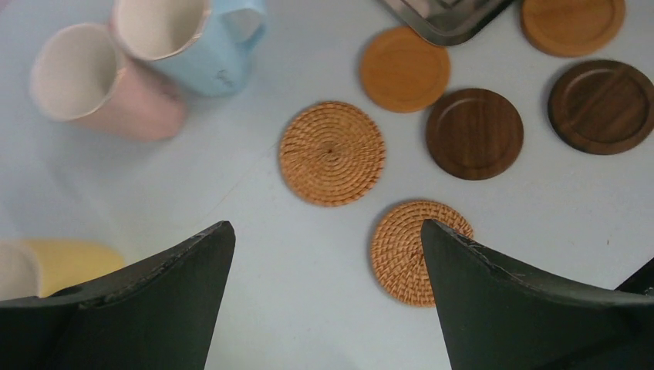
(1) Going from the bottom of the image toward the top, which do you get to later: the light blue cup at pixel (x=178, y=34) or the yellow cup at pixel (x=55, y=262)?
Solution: The light blue cup
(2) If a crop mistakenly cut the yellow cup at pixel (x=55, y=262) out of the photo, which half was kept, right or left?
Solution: Right
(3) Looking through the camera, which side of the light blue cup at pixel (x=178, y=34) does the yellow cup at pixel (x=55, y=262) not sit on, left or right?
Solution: Right
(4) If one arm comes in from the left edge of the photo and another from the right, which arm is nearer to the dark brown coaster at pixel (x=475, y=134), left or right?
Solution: Right
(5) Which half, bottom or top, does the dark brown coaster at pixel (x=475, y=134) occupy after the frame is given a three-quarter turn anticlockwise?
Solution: Bottom
